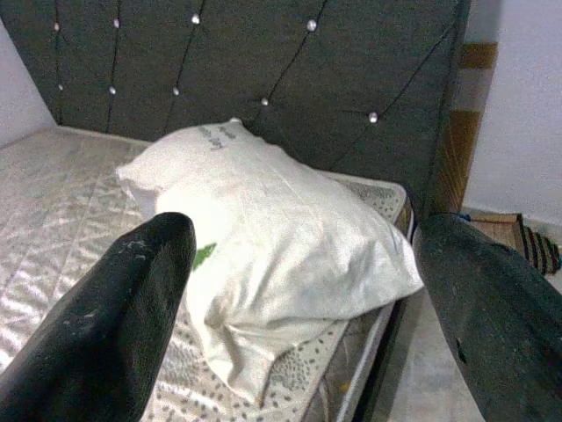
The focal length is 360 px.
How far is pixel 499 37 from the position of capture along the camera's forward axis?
3.026 feet

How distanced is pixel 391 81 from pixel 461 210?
705mm

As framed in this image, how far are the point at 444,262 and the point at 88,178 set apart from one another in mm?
1084

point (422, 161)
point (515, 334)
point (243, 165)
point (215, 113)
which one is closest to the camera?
point (515, 334)

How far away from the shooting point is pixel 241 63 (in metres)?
0.832

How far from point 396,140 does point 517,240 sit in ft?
2.008

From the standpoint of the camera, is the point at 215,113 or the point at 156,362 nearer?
the point at 156,362

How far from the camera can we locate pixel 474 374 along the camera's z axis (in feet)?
0.244

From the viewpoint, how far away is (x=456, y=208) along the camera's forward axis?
1.208 meters

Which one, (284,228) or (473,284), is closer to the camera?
(473,284)

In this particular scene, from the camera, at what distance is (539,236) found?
109.9cm

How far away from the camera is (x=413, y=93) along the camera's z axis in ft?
2.260

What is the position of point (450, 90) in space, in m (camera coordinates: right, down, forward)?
(0.314, -0.228, 0.668)

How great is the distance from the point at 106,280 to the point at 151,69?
1043mm

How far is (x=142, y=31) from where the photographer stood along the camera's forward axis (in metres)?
0.909

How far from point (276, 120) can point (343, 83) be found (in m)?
0.199

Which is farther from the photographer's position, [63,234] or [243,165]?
[63,234]

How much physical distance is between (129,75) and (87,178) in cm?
31.7

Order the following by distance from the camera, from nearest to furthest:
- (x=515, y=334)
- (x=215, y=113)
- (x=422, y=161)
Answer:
(x=515, y=334) < (x=422, y=161) < (x=215, y=113)

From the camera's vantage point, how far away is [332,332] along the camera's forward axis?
0.539m

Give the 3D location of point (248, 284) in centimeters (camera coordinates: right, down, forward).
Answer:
(-4.6, 9.6, 47.3)

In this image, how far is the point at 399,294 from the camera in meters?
0.543

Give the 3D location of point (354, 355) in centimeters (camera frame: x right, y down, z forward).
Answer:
(10.9, 22.0, 54.8)
